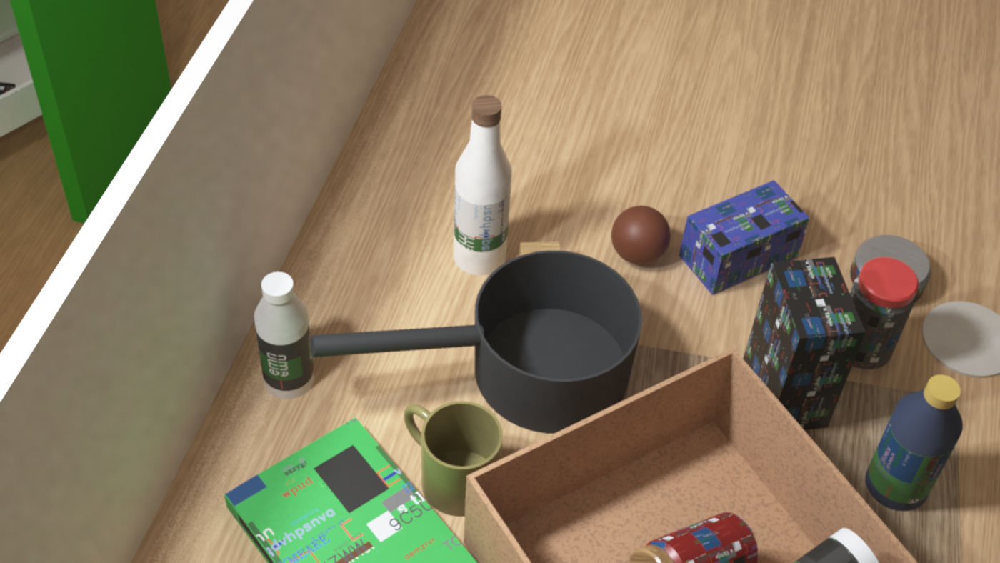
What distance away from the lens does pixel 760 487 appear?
139.7 centimetres

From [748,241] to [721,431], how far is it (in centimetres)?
21.9

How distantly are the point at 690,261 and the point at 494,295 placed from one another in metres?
0.248

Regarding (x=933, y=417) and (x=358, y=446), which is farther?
(x=358, y=446)

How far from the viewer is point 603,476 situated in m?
1.398

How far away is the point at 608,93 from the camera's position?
1766mm

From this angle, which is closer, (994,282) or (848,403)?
(848,403)

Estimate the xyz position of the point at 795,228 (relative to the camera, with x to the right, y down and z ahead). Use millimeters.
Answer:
(328, -58, 1550)

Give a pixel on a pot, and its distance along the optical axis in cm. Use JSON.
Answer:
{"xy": [536, 336], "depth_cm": 150.7}

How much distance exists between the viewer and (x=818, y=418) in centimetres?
143.3

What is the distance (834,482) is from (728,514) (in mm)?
102

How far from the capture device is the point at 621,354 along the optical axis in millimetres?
1496

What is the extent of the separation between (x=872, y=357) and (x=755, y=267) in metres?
0.169

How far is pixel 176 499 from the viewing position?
1364mm

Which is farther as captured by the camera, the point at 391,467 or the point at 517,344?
the point at 517,344

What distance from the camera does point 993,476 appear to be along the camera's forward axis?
142.1cm

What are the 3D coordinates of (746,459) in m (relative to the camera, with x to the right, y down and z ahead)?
(0.249, 0.180, 1.414)

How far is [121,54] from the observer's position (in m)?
2.786
